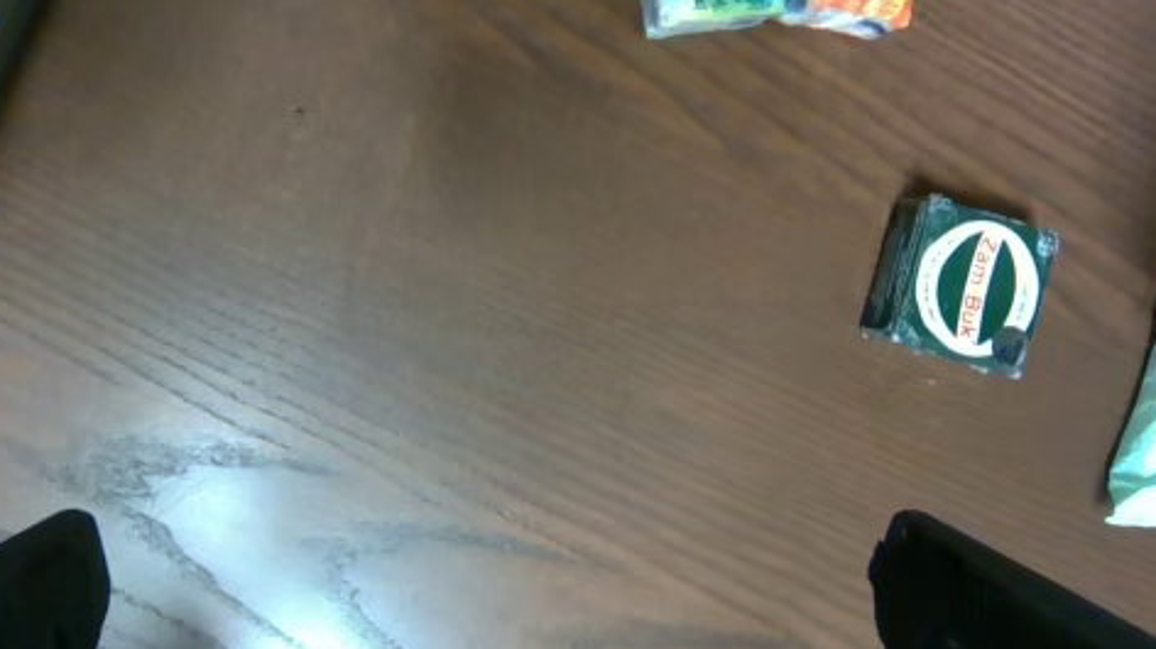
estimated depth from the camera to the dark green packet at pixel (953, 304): 32.4 centimetres
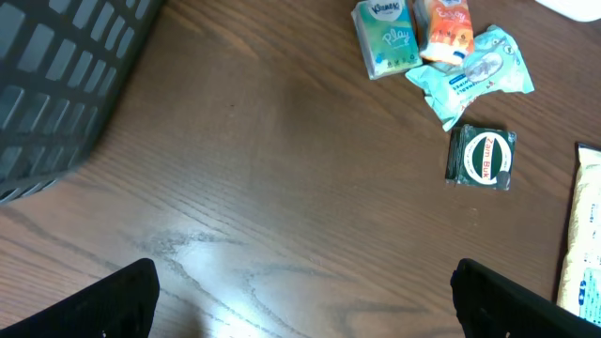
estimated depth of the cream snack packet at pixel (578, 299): 34.6 centimetres
